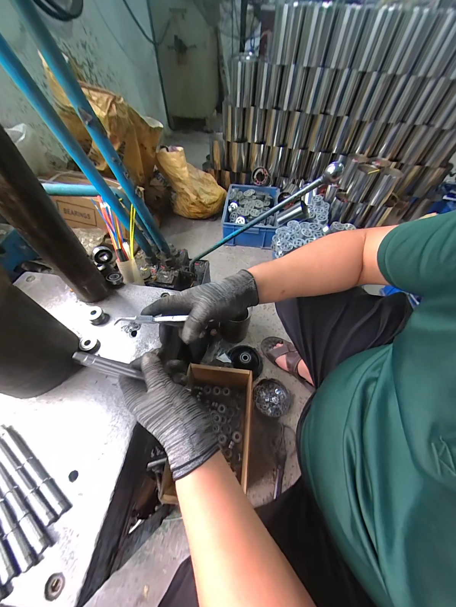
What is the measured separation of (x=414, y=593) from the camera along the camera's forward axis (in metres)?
0.187

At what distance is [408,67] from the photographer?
3.200 feet

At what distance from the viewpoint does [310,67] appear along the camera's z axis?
1032mm

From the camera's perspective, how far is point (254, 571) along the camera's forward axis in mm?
203

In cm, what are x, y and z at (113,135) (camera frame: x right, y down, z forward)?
(-42.7, -62.9, 82.2)

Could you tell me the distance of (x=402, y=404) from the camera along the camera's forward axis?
0.255m

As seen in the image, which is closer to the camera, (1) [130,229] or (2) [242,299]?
(2) [242,299]

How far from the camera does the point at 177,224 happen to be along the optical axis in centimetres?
137.0

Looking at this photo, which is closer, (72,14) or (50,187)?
(50,187)

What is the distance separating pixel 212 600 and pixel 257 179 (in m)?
1.585

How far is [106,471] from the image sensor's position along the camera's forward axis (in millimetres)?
315

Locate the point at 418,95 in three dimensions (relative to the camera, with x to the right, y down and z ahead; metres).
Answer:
(0.902, -0.983, 1.039)

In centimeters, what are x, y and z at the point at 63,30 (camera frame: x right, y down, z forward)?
(-75.1, -125.0, 100.6)

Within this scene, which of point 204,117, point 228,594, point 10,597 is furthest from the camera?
point 204,117

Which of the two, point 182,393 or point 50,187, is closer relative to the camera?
point 182,393

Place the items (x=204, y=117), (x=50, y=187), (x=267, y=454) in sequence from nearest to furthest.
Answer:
(x=50, y=187) → (x=267, y=454) → (x=204, y=117)

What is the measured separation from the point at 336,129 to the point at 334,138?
6.7 centimetres

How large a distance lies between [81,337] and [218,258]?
0.869 meters

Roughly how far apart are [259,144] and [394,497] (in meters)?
1.612

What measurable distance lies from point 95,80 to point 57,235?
58.72 inches

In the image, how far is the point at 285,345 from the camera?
0.865 m

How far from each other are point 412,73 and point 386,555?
1.630m

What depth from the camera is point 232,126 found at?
1331 mm
